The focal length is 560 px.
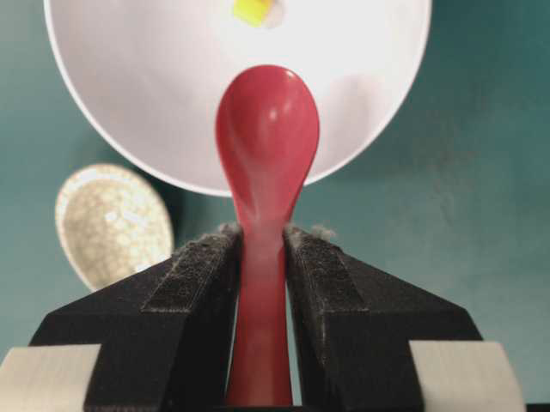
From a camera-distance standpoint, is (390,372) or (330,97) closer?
(390,372)

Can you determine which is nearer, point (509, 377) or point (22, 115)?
point (509, 377)

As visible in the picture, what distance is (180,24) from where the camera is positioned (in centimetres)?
26.0

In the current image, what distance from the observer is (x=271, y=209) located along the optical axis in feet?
0.566

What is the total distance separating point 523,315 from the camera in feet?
1.048

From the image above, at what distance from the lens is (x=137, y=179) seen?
286 mm

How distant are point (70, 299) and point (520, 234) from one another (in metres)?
0.267

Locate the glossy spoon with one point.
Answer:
(265, 154)

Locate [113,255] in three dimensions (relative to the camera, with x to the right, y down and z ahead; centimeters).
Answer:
(-9.3, 2.4, 32.8)

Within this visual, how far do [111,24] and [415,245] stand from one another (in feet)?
0.629

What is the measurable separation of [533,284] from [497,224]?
44 mm

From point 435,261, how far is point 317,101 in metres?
0.119

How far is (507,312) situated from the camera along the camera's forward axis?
0.320 metres

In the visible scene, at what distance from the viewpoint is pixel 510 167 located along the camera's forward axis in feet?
0.942

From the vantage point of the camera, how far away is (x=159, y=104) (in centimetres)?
25.5

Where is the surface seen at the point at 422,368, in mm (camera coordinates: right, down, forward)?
(20, 21, 75)

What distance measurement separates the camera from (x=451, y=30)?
10.42 inches

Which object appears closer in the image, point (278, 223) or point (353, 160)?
point (278, 223)
